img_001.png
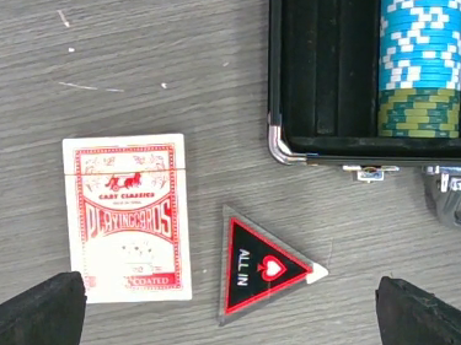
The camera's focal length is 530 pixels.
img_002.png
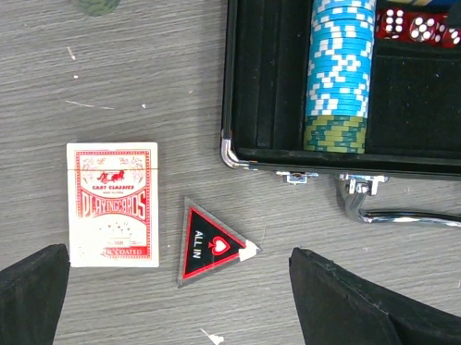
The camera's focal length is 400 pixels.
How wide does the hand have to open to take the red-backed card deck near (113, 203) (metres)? 0.065m
